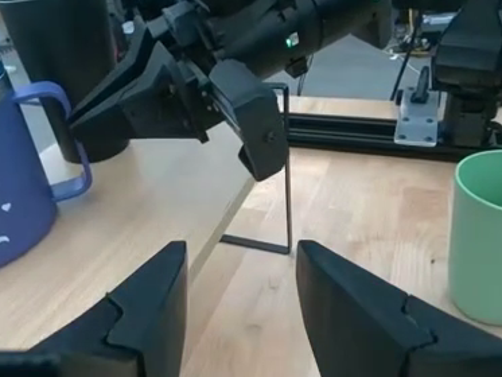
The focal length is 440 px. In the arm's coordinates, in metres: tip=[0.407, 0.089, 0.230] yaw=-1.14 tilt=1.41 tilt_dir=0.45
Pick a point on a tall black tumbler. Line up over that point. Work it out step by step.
Tall black tumbler: at (61, 55)
Where the gripper would land: below the picture
Gap right in the picture ≈ -0.107 m
Gap up in the picture ≈ 0.221 m
Picture right, in the arm's axes = (cos(yaw), sin(yaw)) = (cos(-1.14), sin(-1.14)) = (0.418, -0.909)
Picture up, in the arm's axes = (-sin(yaw), cos(yaw)) = (0.909, 0.418)
Move = gap right · picture right + gap up · picture up = -0.107 · (0.418, -0.909) + 0.221 · (0.909, 0.418) = (0.156, 0.190) m
Goal = tip + move = (0.407, 0.089) + (0.156, 0.190) = (0.563, 0.279) m
Distance to move = √(0.156² + 0.190²) = 0.246 m
Lined up before the move (within 0.02 m)? 0.246 ≥ 0.02, so no
